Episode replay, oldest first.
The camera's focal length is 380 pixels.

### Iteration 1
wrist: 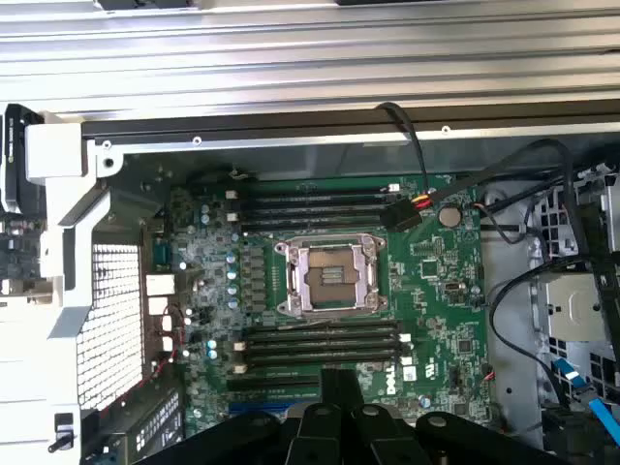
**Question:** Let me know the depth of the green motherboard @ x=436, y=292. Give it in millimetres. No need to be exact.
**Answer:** The distance from the camera to the green motherboard @ x=436, y=292 is 361 millimetres.


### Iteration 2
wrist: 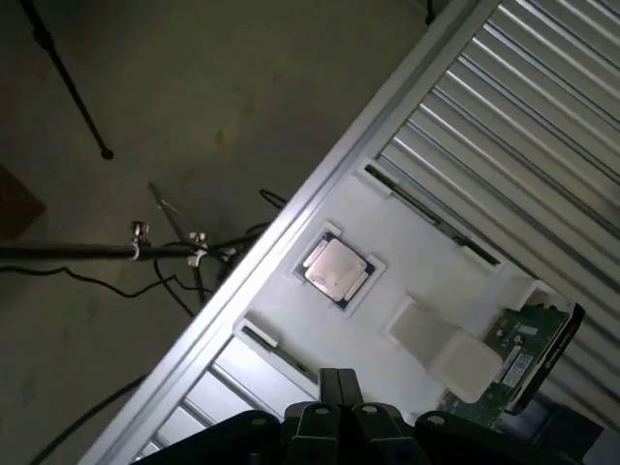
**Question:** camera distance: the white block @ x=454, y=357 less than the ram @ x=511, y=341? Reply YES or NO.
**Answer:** YES


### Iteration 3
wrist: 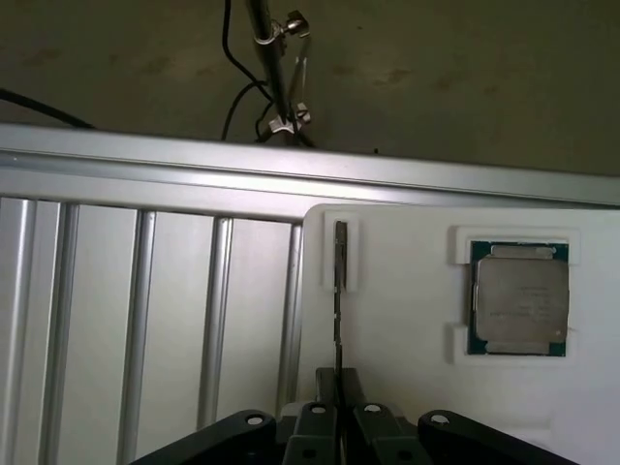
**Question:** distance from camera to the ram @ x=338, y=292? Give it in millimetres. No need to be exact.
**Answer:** The z-distance from the camera to the ram @ x=338, y=292 is 175 millimetres.


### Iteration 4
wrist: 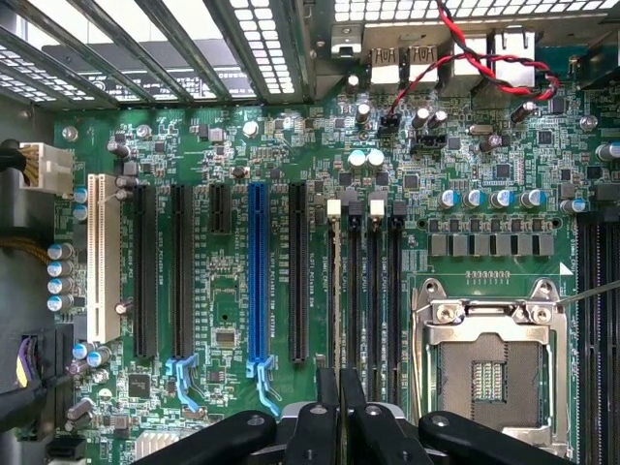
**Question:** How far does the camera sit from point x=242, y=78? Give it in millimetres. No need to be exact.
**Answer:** The depth of point x=242, y=78 is 201 millimetres.

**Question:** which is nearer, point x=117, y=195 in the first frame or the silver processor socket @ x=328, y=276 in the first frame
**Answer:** In the comparison between point x=117, y=195 in the first frame and the silver processor socket @ x=328, y=276 in the first frame, the closer to the camera is point x=117, y=195 in the first frame.

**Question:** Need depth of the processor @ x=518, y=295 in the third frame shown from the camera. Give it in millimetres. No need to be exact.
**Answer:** The depth at the processor @ x=518, y=295 in the third frame shown is 169 millimetres.


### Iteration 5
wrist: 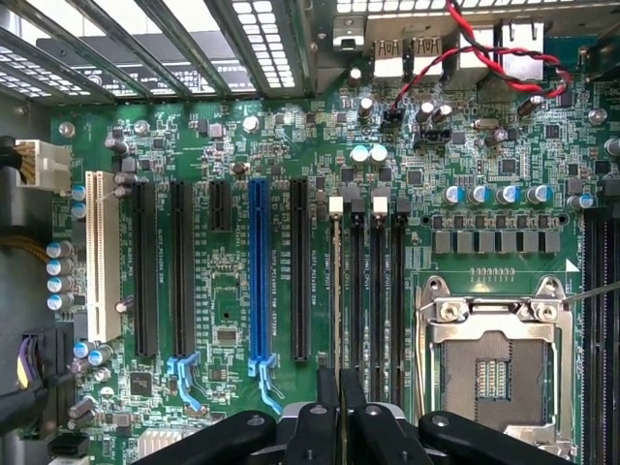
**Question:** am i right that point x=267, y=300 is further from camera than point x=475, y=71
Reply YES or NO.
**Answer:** YES

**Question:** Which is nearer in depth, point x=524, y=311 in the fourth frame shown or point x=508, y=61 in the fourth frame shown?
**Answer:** Comparing point x=524, y=311 in the fourth frame shown and point x=508, y=61 in the fourth frame shown, the smaller distance from the camera belongs to point x=508, y=61 in the fourth frame shown.

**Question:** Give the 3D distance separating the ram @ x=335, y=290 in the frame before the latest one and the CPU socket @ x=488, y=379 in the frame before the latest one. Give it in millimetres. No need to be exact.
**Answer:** Measured point to point, the ram @ x=335, y=290 in the frame before the latest one and the CPU socket @ x=488, y=379 in the frame before the latest one are 91 millimetres apart.

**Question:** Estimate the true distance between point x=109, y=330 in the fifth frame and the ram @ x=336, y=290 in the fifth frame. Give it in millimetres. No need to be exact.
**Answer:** Measured point to point, point x=109, y=330 in the fifth frame and the ram @ x=336, y=290 in the fifth frame are 118 millimetres apart.

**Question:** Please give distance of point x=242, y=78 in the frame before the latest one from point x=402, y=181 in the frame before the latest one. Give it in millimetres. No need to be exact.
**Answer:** The estimated distance from point x=402, y=181 in the frame before the latest one to point x=242, y=78 in the frame before the latest one is 100 millimetres.

